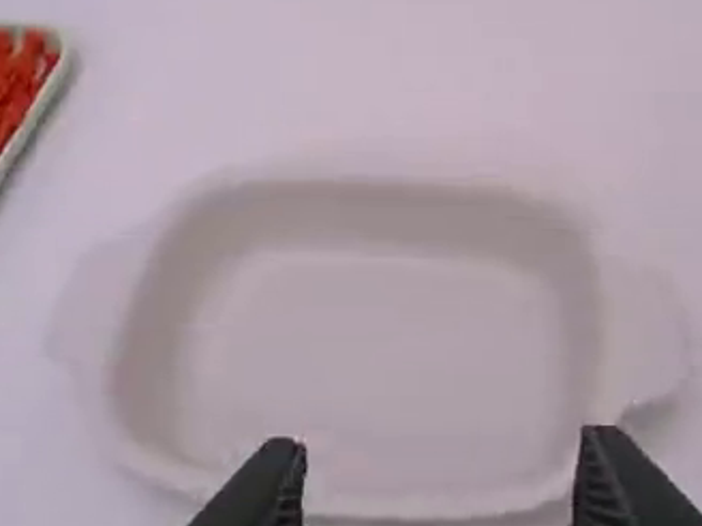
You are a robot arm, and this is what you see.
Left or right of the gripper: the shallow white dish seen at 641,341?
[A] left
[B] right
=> B
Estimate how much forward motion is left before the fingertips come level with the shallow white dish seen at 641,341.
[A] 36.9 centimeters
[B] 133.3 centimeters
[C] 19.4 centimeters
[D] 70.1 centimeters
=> C
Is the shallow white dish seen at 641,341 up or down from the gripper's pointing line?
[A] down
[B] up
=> A
